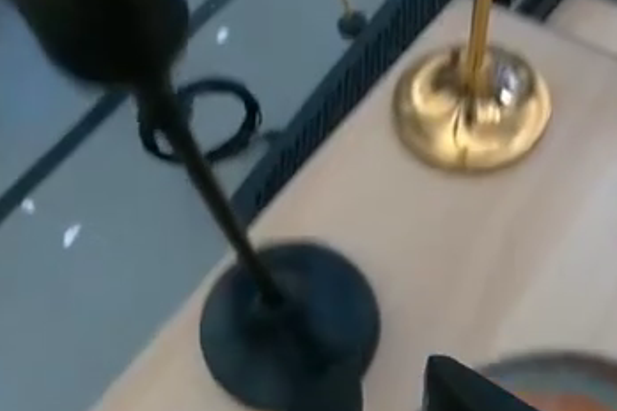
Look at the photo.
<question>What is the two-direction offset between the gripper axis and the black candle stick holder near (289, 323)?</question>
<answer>left: 0.026 m, down: 0.027 m</answer>
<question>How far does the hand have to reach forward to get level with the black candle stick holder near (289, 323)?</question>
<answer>0.085 m</answer>
